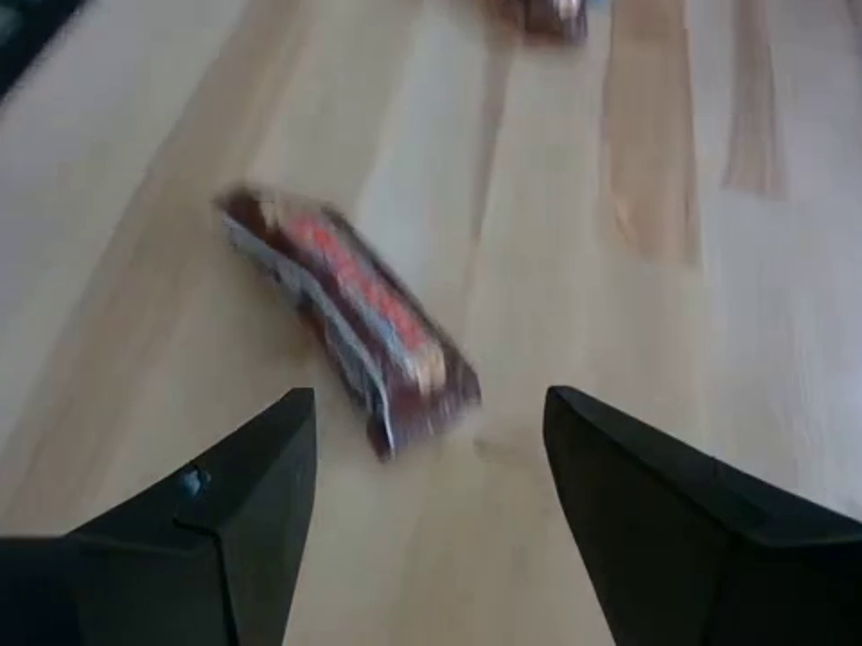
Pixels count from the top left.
Measured along the approach axis, the fingertips are short of the dark brown wrapped candy bar at (351, 323) by 0.06 metres.
The left-right offset of the dark brown wrapped candy bar at (351, 323) with respect to the end effector is 0.02 metres to the left.
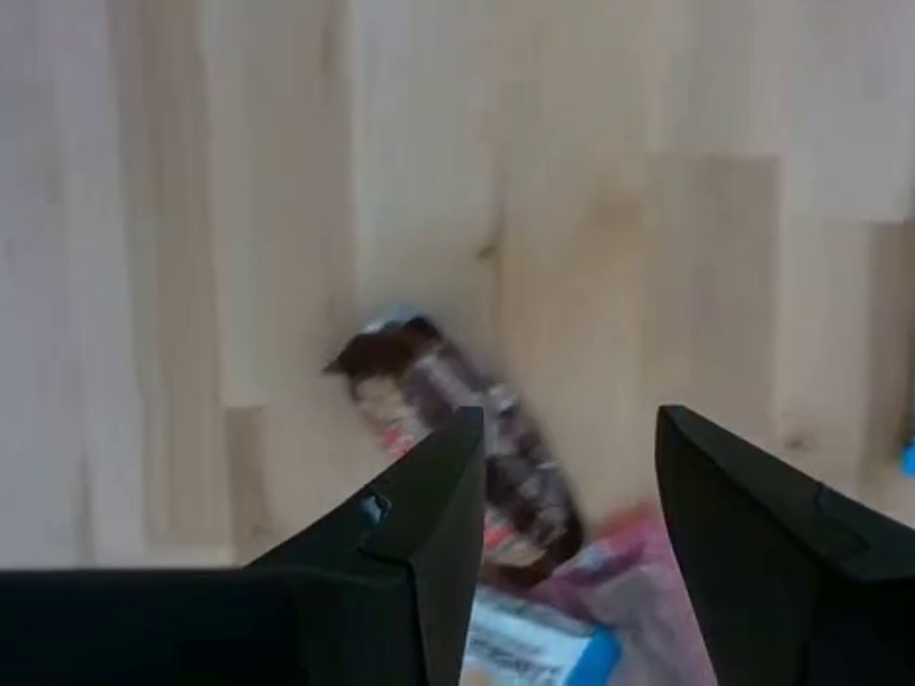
Measured along the approach axis, the fingertips are short of the red wrapper at (618, 558) by 0.08 metres.
The left-right offset of the red wrapper at (618, 558) with respect to the end effector is 0.02 metres to the right.
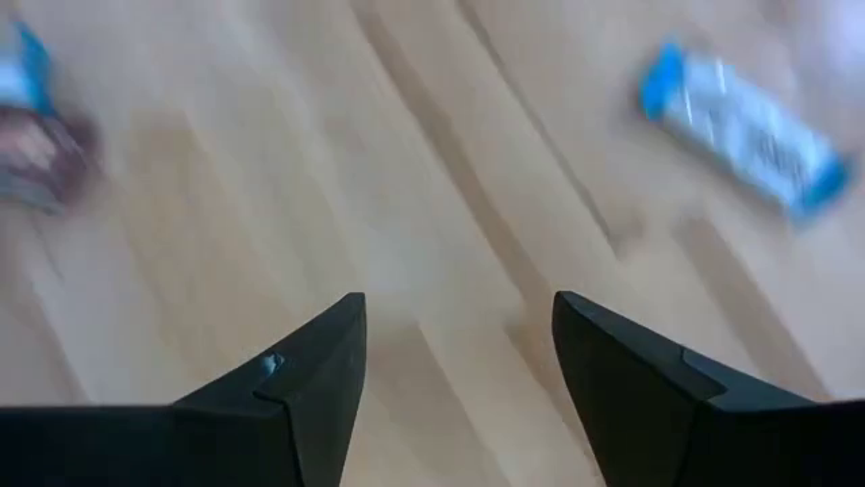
Measured along the approach axis, the fingertips are short of the blue bar at (744, 129) by 0.09 metres.
The left-right offset of the blue bar at (744, 129) with respect to the end effector is 0.12 metres to the right.
